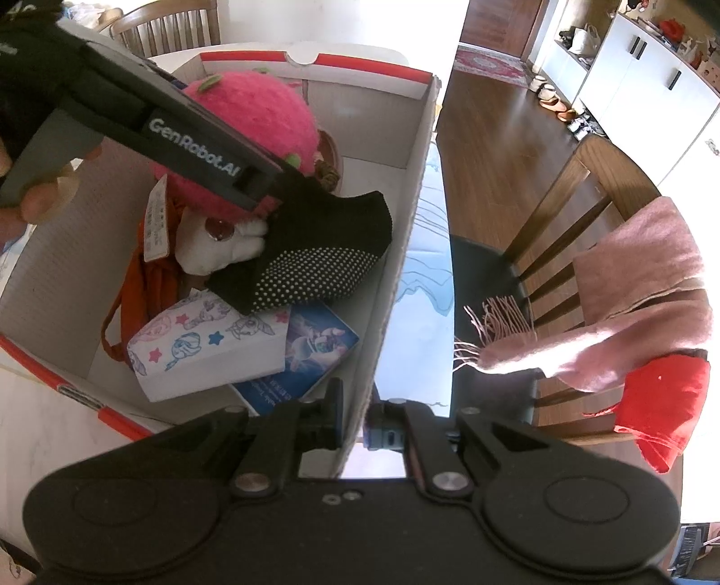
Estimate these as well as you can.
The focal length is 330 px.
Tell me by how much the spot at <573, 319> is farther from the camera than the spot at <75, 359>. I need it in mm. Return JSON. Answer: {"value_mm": 504}
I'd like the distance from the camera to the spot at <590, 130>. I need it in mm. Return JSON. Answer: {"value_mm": 1551}
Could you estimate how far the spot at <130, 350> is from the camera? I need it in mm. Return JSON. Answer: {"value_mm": 162}
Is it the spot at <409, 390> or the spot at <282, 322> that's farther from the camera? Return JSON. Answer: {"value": "spot at <409, 390>"}
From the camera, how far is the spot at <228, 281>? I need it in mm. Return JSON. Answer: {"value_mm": 186}
